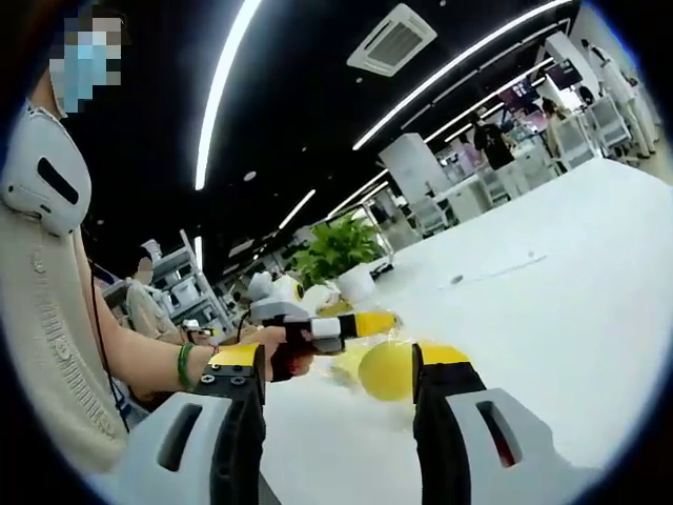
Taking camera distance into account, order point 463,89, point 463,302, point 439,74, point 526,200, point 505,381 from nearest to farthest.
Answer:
point 505,381
point 463,302
point 526,200
point 439,74
point 463,89

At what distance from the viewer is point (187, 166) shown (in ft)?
7.23

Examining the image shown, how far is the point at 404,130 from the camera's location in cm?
505.6

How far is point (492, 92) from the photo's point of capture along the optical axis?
3603 mm

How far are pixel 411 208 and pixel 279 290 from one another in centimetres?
365.2

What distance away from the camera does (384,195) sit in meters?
5.12

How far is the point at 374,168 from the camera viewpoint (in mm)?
5382

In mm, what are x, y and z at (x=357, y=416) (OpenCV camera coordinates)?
(30, 261, 275)

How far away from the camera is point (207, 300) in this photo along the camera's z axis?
2080mm

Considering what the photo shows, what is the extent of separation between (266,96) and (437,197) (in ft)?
9.08

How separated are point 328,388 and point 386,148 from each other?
5735 mm

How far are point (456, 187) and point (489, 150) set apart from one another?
86.7 cm

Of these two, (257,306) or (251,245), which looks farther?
(251,245)

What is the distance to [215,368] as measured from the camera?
0.08 m

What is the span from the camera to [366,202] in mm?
5184

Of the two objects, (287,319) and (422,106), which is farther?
(422,106)

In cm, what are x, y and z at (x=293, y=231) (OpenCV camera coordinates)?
(-104.9, -40.6, 523.9)

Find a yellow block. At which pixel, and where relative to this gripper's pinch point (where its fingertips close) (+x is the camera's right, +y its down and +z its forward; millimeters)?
(386,369), offset (44, 82, 95)

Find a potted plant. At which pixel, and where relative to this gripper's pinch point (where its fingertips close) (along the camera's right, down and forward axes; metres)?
(342,253), offset (0.006, -0.040, 0.714)
